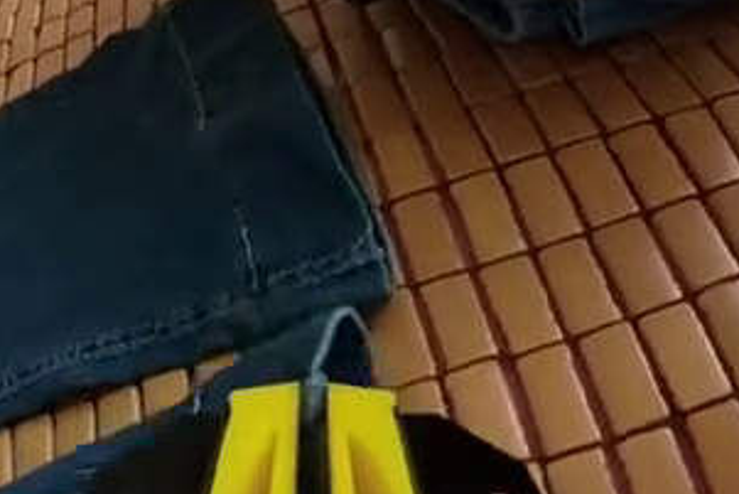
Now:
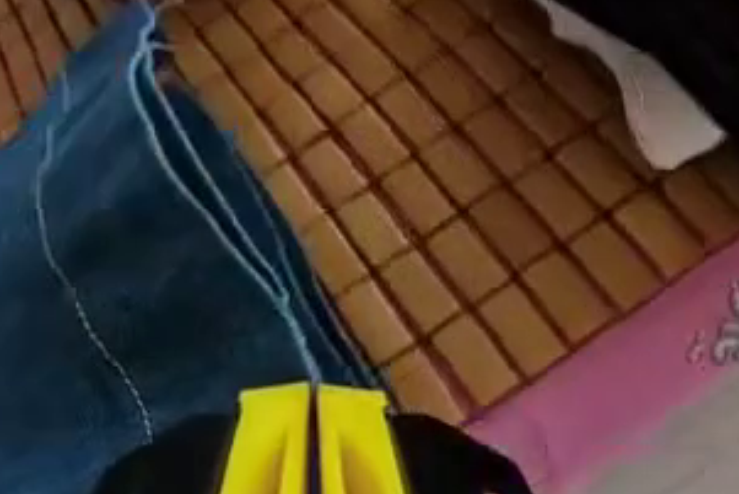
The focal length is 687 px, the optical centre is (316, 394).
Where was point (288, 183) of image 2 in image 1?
[592, 472]
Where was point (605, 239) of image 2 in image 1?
out of view
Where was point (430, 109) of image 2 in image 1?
out of view
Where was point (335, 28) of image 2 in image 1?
[701, 242]
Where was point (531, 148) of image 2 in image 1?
out of view
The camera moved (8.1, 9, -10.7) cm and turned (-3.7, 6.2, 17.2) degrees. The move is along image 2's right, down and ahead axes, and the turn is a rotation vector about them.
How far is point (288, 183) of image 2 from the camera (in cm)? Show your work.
Same point in image 1: (592, 472)
Lens distortion: too large to triangulate
Estimated depth ≈ 32.6 cm
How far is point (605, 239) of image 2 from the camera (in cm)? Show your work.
Same point in image 1: out of view, so can't triangulate
Estimated depth ≈ 27.1 cm
